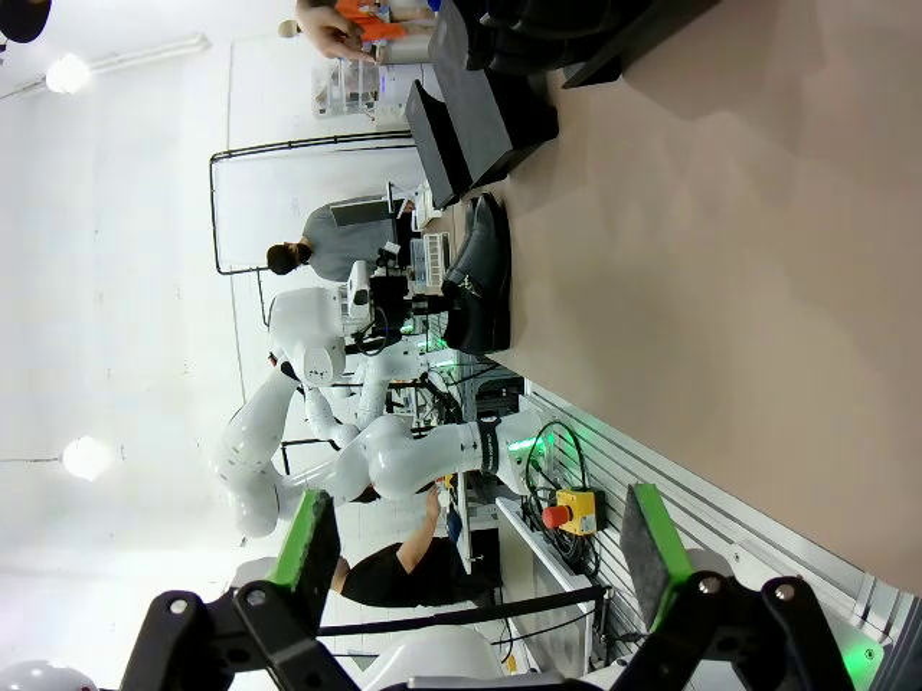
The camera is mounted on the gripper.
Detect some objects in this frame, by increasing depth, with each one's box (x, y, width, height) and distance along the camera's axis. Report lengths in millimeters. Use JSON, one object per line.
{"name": "black leather shoe", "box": [442, 194, 69, 162], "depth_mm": 832}
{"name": "yellow emergency stop box", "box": [556, 489, 48, 47], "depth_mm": 855}
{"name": "clear plastic container", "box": [311, 59, 69, 59], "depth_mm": 4703}

